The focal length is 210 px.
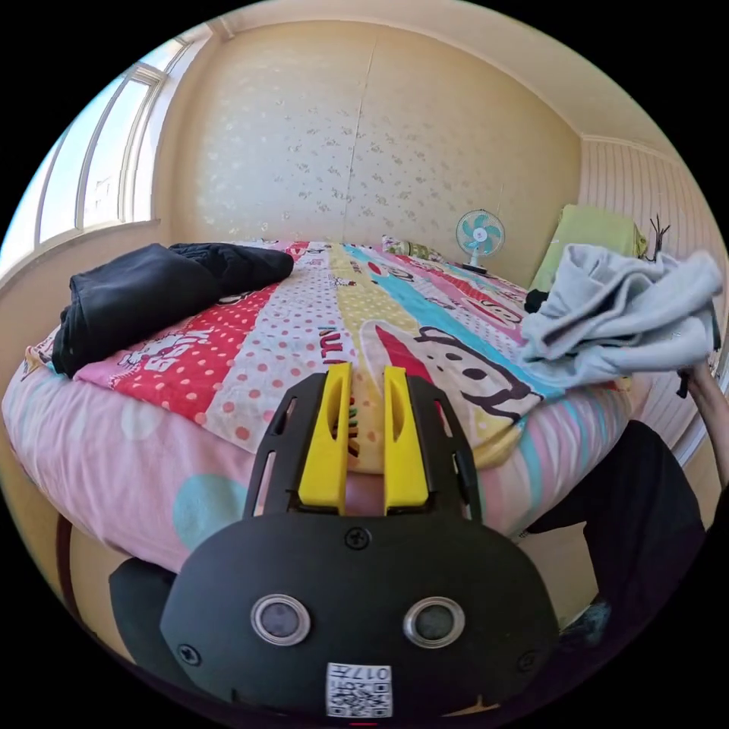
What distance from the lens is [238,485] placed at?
0.116 metres

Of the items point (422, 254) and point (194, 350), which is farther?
point (422, 254)

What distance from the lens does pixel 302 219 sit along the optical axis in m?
1.486

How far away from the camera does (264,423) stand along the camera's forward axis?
0.150 metres

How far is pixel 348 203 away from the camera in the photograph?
1.474 meters

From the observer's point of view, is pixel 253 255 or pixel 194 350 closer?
pixel 194 350

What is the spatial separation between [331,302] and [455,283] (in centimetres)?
72.5

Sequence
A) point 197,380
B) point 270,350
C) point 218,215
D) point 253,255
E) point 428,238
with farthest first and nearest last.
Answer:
point 428,238, point 218,215, point 253,255, point 270,350, point 197,380

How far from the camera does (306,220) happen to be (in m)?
1.498

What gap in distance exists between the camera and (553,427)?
0.644 ft

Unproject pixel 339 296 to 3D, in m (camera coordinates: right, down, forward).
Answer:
(-0.061, -0.161, 0.436)

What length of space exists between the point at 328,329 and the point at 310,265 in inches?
21.37

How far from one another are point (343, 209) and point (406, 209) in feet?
1.850

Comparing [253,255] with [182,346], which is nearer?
[182,346]

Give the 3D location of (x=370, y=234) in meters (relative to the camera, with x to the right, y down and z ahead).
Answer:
(0.013, -1.223, 1.672)

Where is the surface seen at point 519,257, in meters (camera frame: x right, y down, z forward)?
(1.821, -1.400, 2.000)

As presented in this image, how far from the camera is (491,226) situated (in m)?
1.434

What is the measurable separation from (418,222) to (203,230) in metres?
1.960

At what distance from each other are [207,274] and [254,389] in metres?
0.358

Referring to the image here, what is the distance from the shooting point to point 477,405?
0.198m

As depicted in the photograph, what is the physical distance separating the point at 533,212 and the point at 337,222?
2.308m

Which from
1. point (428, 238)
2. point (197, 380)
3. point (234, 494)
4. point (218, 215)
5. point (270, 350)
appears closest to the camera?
point (234, 494)

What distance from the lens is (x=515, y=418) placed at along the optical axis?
184mm
